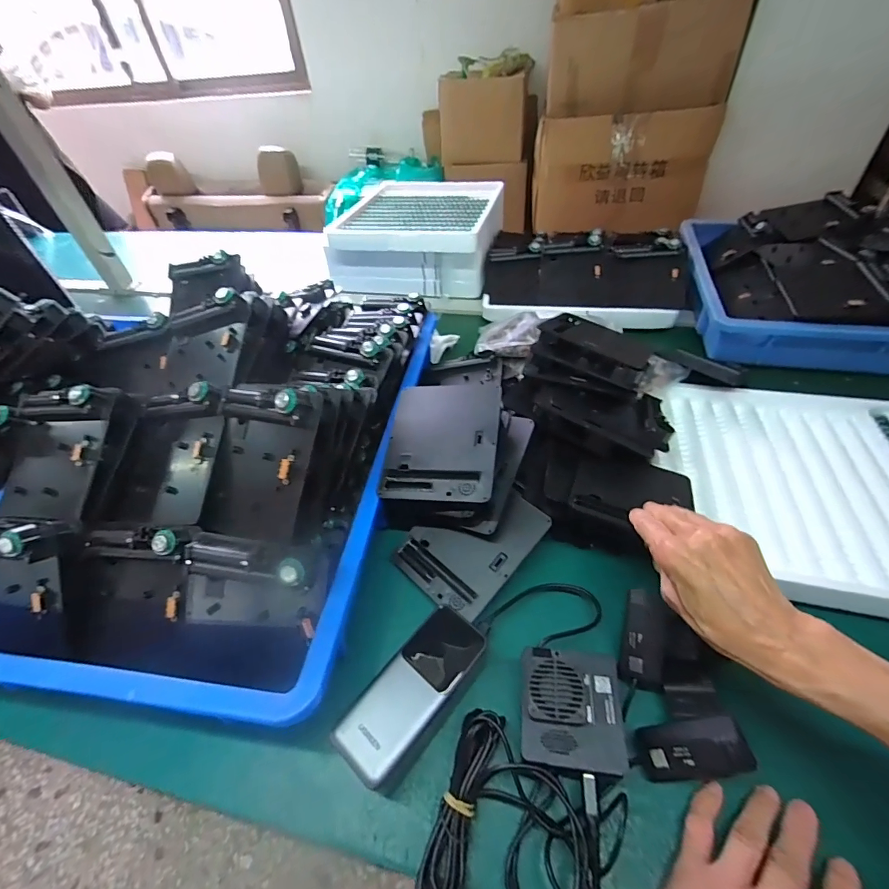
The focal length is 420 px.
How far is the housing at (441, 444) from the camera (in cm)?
43.0
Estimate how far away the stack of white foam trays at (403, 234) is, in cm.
88.2
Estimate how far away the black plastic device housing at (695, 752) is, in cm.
29.8
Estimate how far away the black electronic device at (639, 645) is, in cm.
34.7
